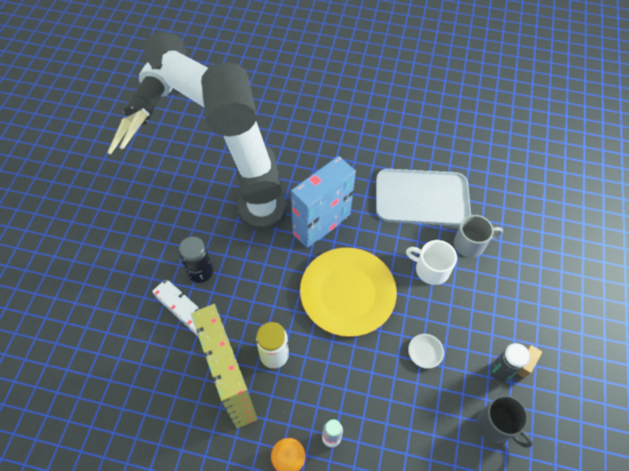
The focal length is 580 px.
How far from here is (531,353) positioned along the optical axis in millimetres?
1364

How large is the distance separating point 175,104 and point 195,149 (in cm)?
19.1

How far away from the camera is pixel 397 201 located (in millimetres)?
1618

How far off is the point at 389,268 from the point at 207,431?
60.6 cm

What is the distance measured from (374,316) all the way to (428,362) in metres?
0.168

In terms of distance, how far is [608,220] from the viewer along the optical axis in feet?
5.244

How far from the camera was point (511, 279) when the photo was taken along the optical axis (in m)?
1.508

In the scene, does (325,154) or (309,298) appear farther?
(325,154)

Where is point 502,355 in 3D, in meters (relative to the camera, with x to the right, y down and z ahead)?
(0.423, 0.270, 1.304)

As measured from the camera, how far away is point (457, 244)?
152.7 cm

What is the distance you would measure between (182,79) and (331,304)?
2.114ft

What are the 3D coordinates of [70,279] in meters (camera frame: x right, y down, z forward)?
(-0.631, 0.113, 1.494)

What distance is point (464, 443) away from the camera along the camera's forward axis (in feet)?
4.294

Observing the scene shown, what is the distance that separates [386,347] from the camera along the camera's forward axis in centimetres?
141.5

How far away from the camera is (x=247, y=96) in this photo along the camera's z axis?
1163mm

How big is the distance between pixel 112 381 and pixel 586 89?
1637 mm

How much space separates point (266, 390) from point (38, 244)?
73.5 centimetres

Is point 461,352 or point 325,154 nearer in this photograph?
point 461,352

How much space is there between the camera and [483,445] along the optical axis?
1307 mm

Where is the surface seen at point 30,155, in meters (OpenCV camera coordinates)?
(-0.827, -0.232, 1.683)

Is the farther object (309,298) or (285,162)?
(285,162)
